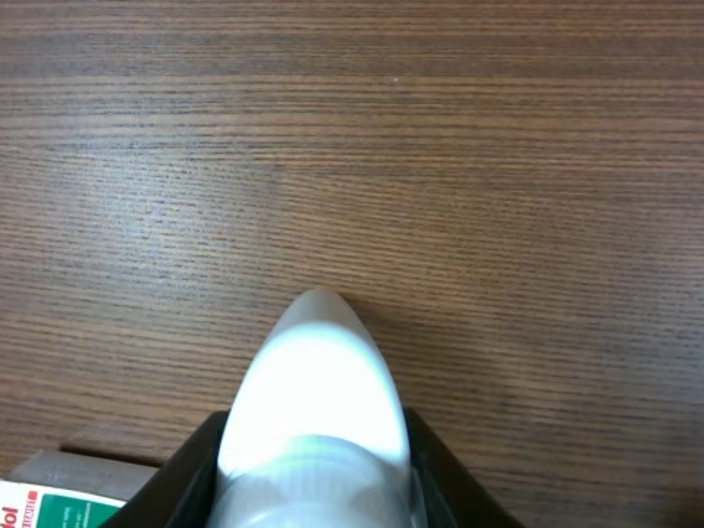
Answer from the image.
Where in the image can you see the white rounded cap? x=317, y=396
